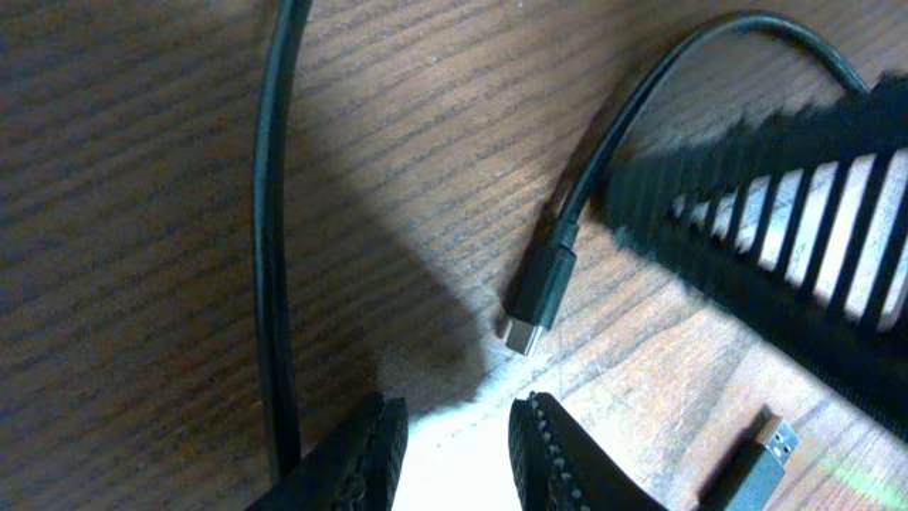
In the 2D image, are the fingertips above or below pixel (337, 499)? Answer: Above
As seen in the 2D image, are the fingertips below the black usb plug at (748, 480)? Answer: No
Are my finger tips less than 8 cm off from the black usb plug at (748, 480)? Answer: No
